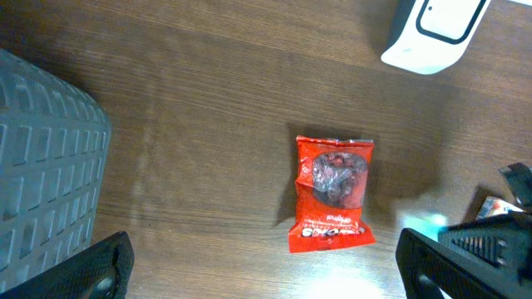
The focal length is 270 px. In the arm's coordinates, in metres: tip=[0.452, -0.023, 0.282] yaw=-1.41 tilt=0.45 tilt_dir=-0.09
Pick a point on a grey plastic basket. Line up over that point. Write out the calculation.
Grey plastic basket: pixel (54, 120)
Spot straight below the gripper: (241, 169)
Gap right in the picture: about -0.150 m
Gap up in the picture: about 0.053 m
Picture right, in the arm's axes = (cos(yaw), sin(yaw)) = (cos(-1.41), sin(-1.41)) = (0.160, -0.987)
Picture up, in the arm's axes = (-sin(yaw), cos(yaw)) = (0.987, 0.160)
Move = gap right * picture right + gap up * picture up = -0.150 * (0.160, -0.987) + 0.053 * (0.987, 0.160) = (0.028, 0.157) m
New position = tip + move = (0.452, -0.023) + (0.028, 0.157) = (0.480, 0.134) m
Length of the move = sqrt(0.028^2 + 0.157^2) = 0.159 m
Already lined up (within 0.02 m)? 0.159 >= 0.02, so no
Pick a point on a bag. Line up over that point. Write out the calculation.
Bag: pixel (329, 228)
Spot straight below the gripper: (241, 169)
Gap right in the picture: about 0.117 m
Gap up in the picture: about -0.077 m
Picture right, in the arm's axes = (cos(yaw), sin(yaw)) = (cos(-1.41), sin(-1.41)) = (0.160, -0.987)
Picture up, in the arm's axes = (-sin(yaw), cos(yaw)) = (0.987, 0.160)
Move = gap right * picture right + gap up * picture up = 0.117 * (0.160, -0.987) + (-0.077) * (0.987, 0.160) = (-0.057, -0.128) m
New position = tip + move = (0.452, -0.023) + (-0.057, -0.128) = (0.395, -0.151) m
Length of the move = sqrt((-0.057)^2 + (-0.128)^2) = 0.140 m
Already lined up (within 0.02 m)? 0.140 >= 0.02, so no
